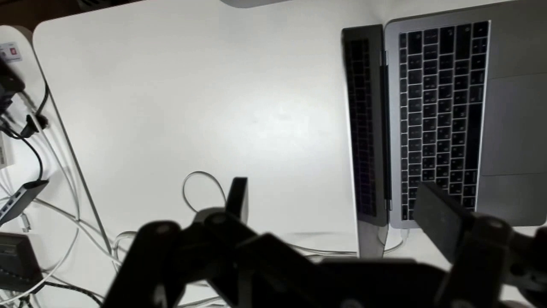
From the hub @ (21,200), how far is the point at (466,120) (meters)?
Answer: 0.772 m
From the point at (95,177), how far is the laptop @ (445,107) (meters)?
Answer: 0.607 m
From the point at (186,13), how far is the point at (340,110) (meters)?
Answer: 0.265 m
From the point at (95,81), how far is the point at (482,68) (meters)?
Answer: 0.580 m
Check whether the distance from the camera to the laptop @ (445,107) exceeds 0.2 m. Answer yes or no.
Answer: yes
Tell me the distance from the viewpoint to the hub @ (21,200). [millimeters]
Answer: 596 mm
